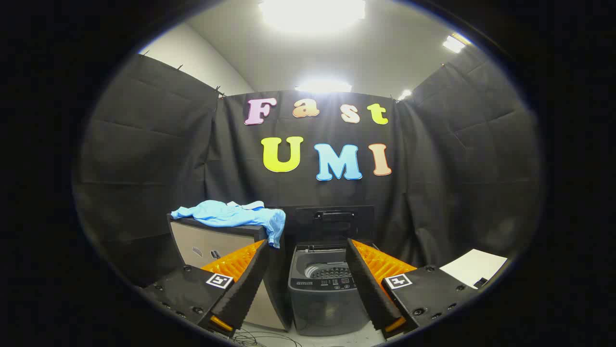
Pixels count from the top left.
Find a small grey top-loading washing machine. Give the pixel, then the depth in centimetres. (323, 289), 43 centimetres
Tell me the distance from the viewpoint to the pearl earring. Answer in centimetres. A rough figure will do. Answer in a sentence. I don't see any pearl earring in this image.
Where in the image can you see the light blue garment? (231, 216)
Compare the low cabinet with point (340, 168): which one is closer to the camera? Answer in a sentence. In the comparison between the low cabinet and point (340, 168), the closer to the camera is the low cabinet.
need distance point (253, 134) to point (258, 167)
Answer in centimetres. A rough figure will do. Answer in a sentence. distance from point (253, 134) to point (258, 167) is roughly 34 centimetres
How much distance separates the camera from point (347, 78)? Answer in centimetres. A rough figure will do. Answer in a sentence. The distance between the lens and point (347, 78) is 180 centimetres.
